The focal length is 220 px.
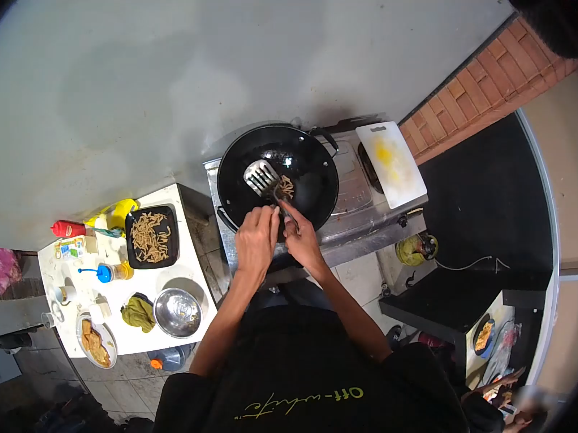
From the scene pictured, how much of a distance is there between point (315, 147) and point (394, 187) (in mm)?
301

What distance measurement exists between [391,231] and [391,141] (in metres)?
0.340

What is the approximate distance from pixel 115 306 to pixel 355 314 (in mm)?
886

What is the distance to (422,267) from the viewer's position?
5.018ft

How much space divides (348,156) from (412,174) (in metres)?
0.240

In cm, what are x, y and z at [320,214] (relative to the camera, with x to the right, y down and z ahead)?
(8.1, -0.5, 56.9)

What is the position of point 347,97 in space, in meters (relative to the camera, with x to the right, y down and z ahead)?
(0.187, -0.376, 0.616)

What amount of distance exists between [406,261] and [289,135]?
1267 millimetres

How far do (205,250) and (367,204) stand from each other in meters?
1.158

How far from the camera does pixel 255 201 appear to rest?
599mm

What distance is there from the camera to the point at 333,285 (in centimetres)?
39.2

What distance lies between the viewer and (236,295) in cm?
38.5

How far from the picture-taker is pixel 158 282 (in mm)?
700

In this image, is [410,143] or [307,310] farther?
[410,143]

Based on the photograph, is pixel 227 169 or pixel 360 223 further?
pixel 360 223

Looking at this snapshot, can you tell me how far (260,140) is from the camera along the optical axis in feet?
1.867

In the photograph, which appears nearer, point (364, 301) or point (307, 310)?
point (307, 310)

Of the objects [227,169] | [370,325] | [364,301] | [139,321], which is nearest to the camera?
[370,325]

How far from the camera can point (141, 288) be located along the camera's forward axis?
684mm

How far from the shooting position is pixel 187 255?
0.733 metres

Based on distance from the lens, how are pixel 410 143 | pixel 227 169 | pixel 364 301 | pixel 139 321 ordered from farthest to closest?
pixel 364 301
pixel 410 143
pixel 139 321
pixel 227 169

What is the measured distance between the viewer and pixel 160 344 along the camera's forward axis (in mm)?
647

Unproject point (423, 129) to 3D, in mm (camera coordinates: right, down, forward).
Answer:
(653, -414, 867)
